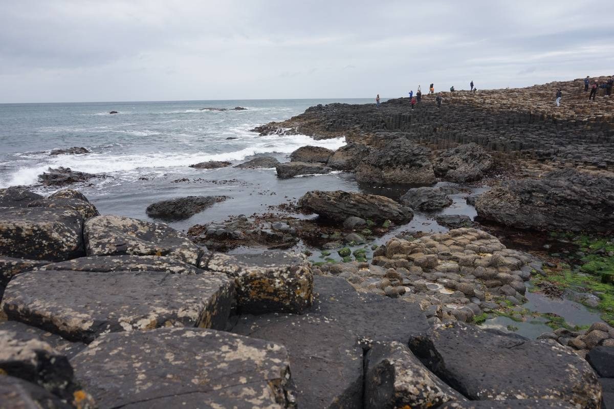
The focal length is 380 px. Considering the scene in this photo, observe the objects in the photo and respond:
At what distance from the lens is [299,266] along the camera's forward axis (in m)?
4.22

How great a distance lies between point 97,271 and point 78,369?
1.63 m

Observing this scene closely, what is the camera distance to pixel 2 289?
393 cm

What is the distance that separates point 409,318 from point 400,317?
0.35ft

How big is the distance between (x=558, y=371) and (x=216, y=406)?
3.14 meters

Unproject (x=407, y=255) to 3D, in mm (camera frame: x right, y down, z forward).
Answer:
(2888, 1455, 10992)

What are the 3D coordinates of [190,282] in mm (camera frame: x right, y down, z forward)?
(-1129, 754, 3711)

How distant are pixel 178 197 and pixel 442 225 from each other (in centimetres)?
1225

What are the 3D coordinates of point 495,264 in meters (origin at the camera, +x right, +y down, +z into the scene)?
(4.93, 1.58, 10.01)

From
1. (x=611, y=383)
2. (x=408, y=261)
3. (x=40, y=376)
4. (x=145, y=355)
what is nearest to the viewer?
(x=40, y=376)

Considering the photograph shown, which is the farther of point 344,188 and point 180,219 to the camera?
point 344,188

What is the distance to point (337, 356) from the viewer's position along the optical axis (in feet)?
11.9

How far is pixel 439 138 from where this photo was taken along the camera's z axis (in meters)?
29.0

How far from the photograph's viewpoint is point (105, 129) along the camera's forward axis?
60750 millimetres

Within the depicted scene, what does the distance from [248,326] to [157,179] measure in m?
22.0

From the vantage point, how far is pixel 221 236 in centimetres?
1322

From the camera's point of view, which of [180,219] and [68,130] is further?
[68,130]

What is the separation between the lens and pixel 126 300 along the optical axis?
3316mm

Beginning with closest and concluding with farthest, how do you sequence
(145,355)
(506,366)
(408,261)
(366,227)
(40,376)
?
(40,376), (145,355), (506,366), (408,261), (366,227)

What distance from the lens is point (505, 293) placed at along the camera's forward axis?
8664mm

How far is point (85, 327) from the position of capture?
3.03 metres

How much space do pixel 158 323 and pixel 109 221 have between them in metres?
2.46

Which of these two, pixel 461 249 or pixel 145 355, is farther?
pixel 461 249
